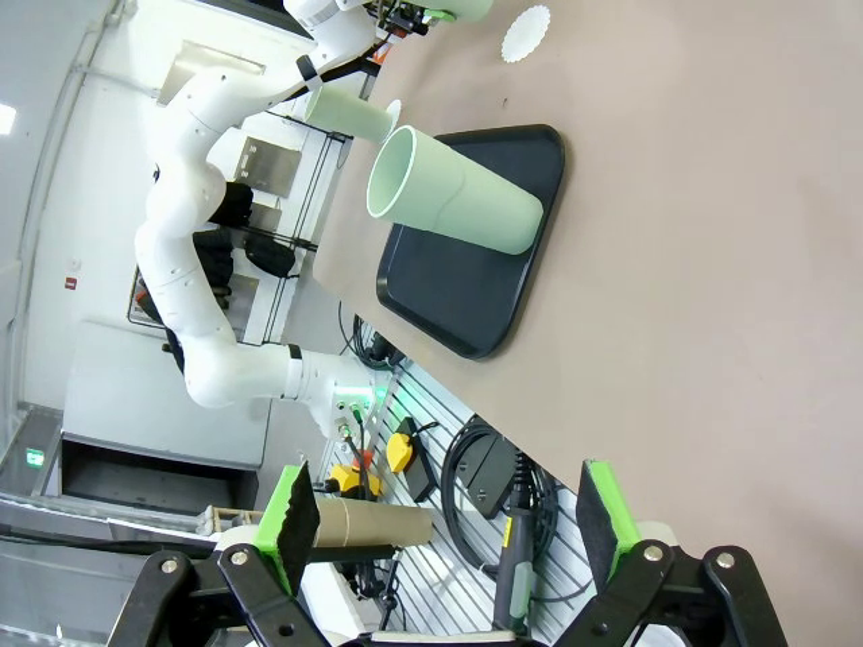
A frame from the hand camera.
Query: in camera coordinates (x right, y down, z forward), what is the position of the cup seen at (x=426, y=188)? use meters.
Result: [-0.006, -0.123, 0.391]
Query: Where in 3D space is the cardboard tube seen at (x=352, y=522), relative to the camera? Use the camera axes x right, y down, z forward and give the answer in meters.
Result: [-0.121, 0.276, 0.690]
